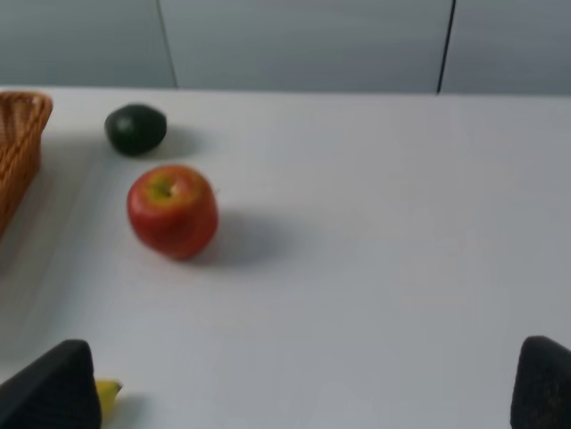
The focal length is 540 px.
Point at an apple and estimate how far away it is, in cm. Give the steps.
Pixel: (171, 201)
Endpoints: (156, 168), (191, 256)
Size in the image = sqrt((191 - 156)**2 + (256 - 168)**2) = 95 px
Physical size ~ 8.2 cm
Distance from the camera = focal length * physical size / size in the image = 540 * 8.2 / 95 = 46.6 cm
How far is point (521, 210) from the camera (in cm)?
52.2
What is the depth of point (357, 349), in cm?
42.4
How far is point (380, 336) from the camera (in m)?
0.432
